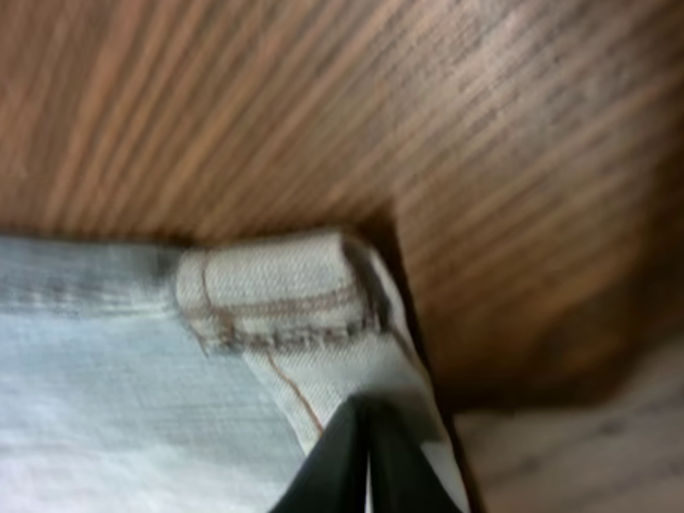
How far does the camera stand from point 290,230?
91 millimetres

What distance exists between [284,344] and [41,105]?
0.239ft

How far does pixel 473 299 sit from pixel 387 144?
0.096 ft

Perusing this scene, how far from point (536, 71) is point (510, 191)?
1.7cm

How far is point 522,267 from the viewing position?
0.074 m

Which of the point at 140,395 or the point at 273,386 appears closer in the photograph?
the point at 273,386

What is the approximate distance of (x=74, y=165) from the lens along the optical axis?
0.110m

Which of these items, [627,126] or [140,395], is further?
[140,395]

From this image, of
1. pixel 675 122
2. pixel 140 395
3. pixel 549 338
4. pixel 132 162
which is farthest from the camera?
pixel 140 395

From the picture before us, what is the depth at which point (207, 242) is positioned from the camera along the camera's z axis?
0.102 meters

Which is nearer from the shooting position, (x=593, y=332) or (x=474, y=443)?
(x=593, y=332)

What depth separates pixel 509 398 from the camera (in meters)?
0.086

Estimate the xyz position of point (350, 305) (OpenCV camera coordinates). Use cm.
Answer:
(0.2, 0.8, 8.6)

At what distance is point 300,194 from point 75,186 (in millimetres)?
59

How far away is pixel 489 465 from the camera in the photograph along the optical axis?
96mm

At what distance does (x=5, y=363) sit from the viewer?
0.147 metres

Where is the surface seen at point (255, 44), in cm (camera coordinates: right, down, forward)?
(-1.4, -3.4, 7.7)

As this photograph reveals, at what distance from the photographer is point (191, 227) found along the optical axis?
10.2 centimetres

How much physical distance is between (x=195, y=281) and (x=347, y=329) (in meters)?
0.033

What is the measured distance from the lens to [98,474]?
15.3 cm

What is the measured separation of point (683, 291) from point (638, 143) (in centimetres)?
2.2

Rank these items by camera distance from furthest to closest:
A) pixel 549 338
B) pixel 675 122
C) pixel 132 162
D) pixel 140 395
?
pixel 140 395
pixel 132 162
pixel 549 338
pixel 675 122

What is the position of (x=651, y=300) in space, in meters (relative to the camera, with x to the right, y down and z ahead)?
(0.045, 0.006, 0.068)
